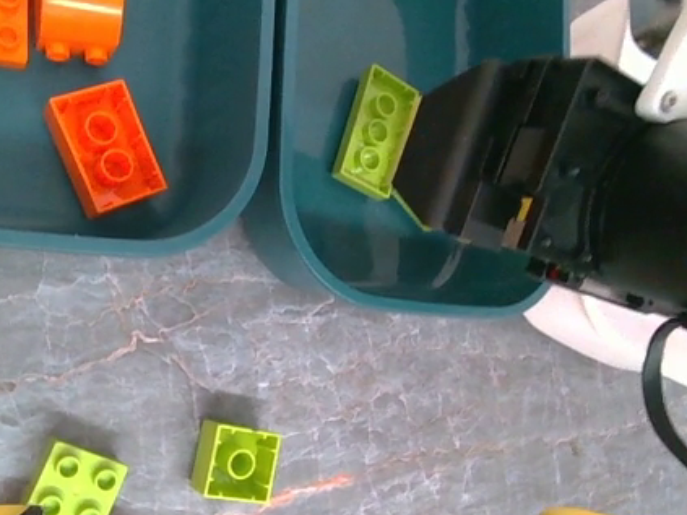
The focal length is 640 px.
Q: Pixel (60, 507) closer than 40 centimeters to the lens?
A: yep
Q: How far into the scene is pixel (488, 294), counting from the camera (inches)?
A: Estimated at 13.1 inches.
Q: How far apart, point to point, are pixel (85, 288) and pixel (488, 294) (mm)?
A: Roughly 196 millimeters.
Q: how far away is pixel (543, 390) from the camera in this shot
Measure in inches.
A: 16.3 inches.
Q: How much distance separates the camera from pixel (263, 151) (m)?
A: About 0.244 meters.
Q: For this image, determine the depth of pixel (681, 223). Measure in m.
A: 0.184 meters, roughly.
